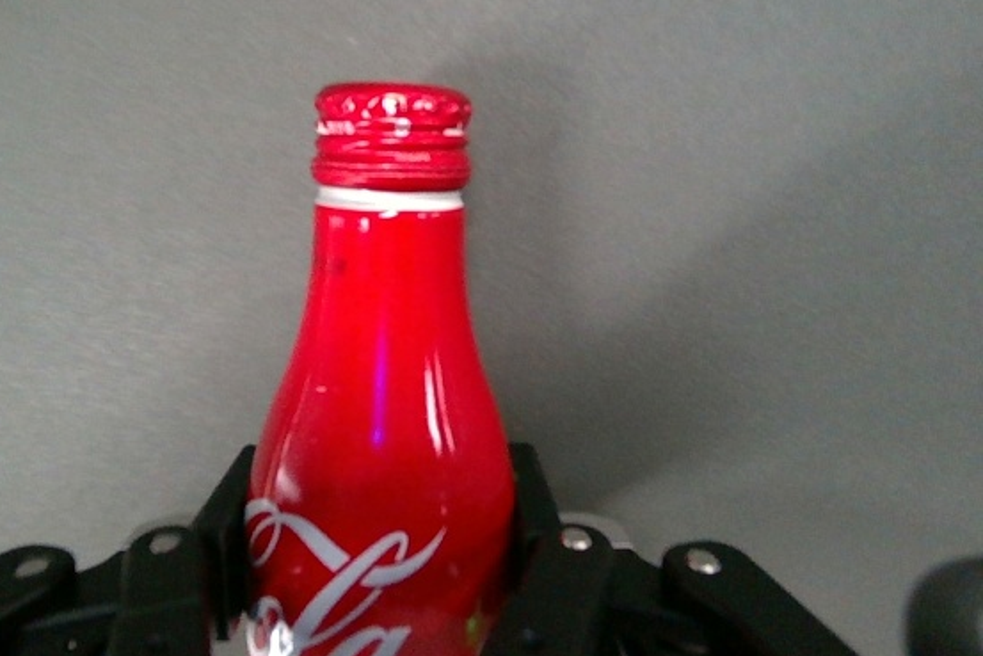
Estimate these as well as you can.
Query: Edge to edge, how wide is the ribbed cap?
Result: 1.7 cm
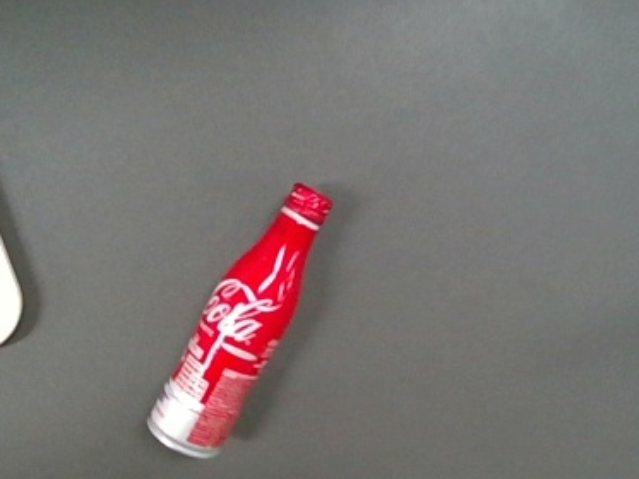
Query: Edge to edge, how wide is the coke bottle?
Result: 5.0 cm
